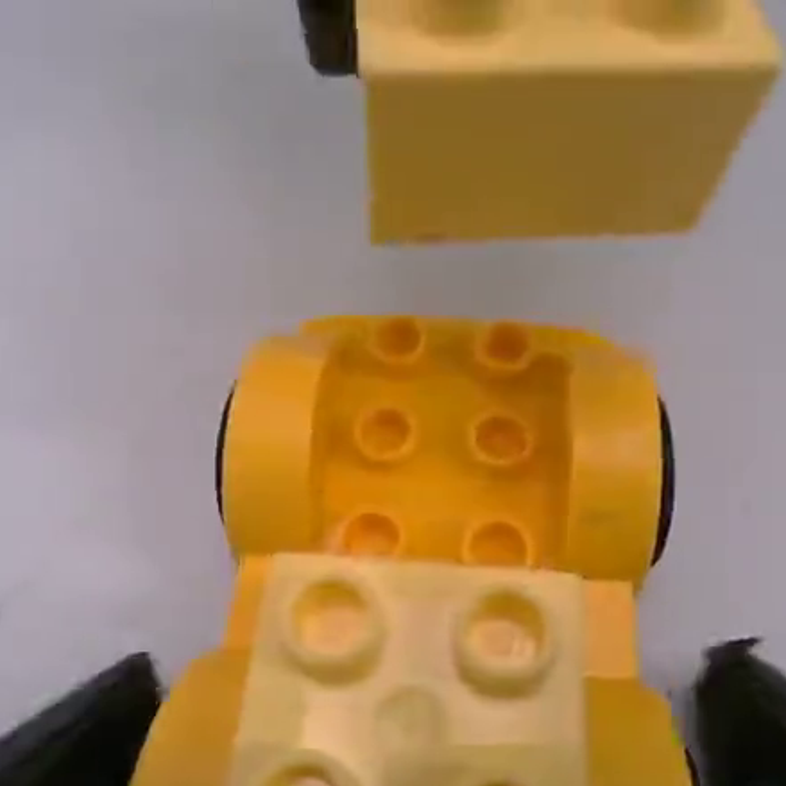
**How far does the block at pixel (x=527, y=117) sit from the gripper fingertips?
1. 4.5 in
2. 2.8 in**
2

